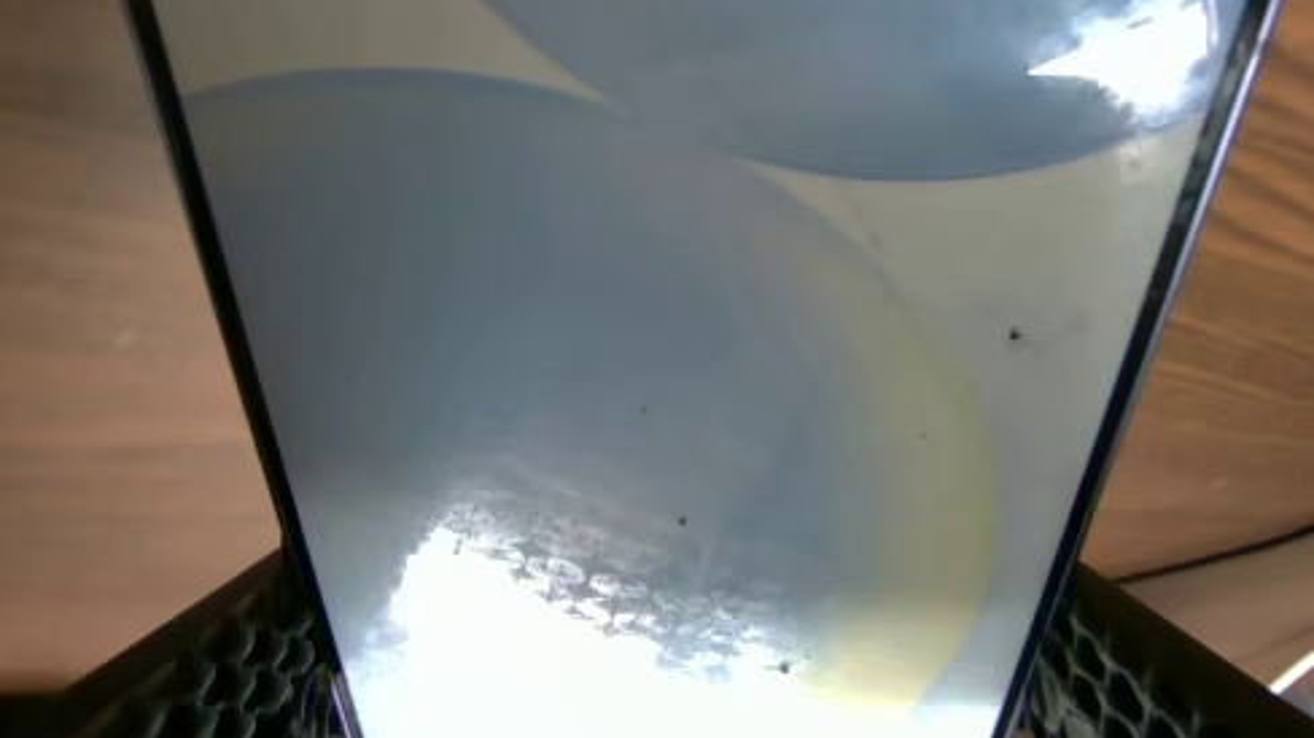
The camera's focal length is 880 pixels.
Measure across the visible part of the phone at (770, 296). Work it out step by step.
Real size: about 7.5 cm
Opposite edges: (212, 291), (1168, 301)
Size in the image = sqrt((1168 - 212)^2 + (301 - 291)^2) = 956 px
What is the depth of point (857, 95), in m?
0.06
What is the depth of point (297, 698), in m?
0.08
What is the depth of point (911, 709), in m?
0.10
